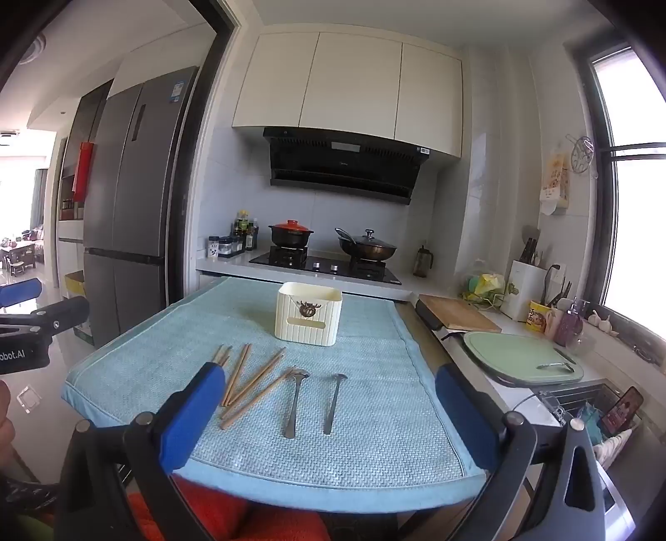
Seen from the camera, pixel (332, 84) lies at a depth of 41.6 inches.
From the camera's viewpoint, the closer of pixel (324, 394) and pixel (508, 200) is pixel (324, 394).
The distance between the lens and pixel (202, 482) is 9.3 inches.
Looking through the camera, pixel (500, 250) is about 40.1 inches away.
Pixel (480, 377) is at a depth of 18.0 inches.
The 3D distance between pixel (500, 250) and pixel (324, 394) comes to 42.2 inches.
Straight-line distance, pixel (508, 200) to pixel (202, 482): 56.2 inches.
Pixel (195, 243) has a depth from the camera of 43.0 inches.
